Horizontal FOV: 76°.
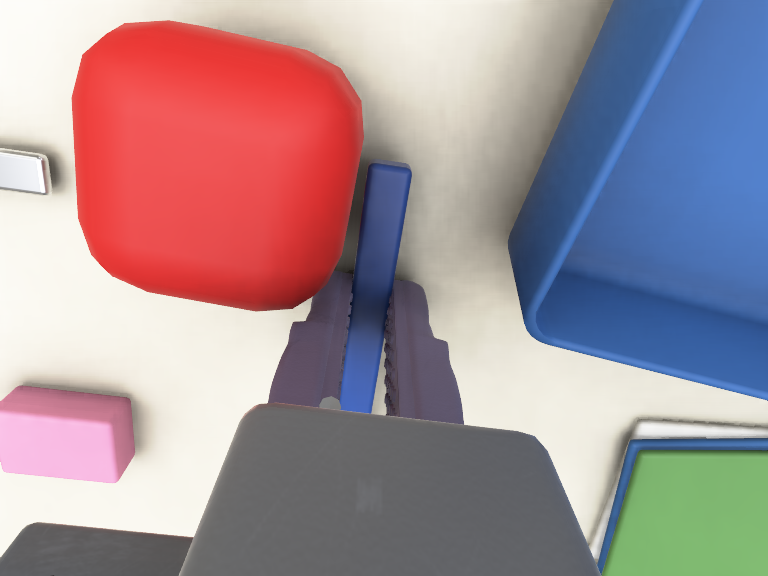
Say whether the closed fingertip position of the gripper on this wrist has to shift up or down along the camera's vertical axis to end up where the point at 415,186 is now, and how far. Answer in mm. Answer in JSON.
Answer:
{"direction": "up", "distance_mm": 36}

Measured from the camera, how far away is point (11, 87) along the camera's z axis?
0.476 ft

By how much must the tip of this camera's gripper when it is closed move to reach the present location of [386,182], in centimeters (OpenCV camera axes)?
(0.6, -3.4, -2.7)

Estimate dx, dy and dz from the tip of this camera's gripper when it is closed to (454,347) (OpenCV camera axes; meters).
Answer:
(0.031, 0.019, 0.015)

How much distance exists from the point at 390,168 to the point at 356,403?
83 mm

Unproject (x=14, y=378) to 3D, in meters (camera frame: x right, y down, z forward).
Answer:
(-0.141, 0.035, 0.189)

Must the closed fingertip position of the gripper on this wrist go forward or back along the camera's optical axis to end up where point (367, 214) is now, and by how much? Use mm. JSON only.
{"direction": "back", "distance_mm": 23}

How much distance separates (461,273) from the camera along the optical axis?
0.171 meters

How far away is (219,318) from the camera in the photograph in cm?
17.8

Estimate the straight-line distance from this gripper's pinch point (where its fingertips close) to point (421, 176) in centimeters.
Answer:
4.4

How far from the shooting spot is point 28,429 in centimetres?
17.7

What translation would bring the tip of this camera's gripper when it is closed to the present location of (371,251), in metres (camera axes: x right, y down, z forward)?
(0.001, -0.015, -0.018)

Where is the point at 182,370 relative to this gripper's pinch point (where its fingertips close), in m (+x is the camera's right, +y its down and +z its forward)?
(-0.071, 0.028, 0.019)

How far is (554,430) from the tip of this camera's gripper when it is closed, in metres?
0.097

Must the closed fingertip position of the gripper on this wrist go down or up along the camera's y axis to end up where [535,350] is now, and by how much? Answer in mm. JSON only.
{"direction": "down", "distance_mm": 20}

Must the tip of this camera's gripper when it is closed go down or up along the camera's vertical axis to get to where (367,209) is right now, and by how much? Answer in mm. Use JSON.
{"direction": "up", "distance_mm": 27}

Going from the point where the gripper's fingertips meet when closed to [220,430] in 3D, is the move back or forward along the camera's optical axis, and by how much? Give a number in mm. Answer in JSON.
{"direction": "forward", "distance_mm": 31}

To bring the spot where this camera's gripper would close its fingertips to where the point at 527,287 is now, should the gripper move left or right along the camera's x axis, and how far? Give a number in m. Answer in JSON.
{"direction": "right", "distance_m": 0.042}
